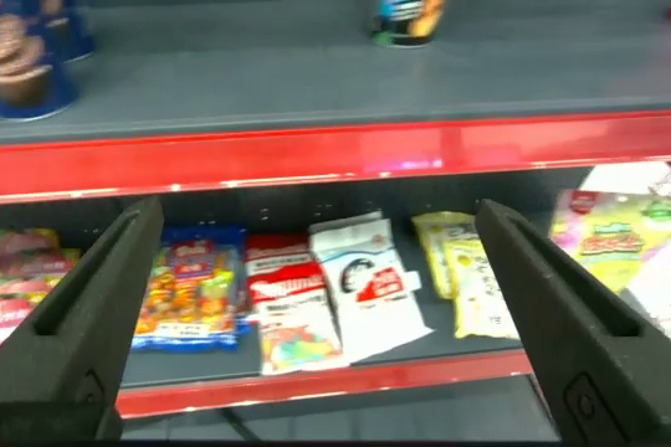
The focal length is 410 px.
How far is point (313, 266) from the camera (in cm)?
68.1
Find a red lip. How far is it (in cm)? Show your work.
Location: (292, 155)
Edges: (296, 129), (299, 182)
Apparent size = sqrt((299 - 296)^2 + (182 - 129)^2) = 53 px
Real size: about 3.9 cm
Depth = focal length * real size / apparent size = 410 * 3.9 / 53 = 30.2 cm
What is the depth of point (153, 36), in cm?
43.0
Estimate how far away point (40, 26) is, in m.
0.282
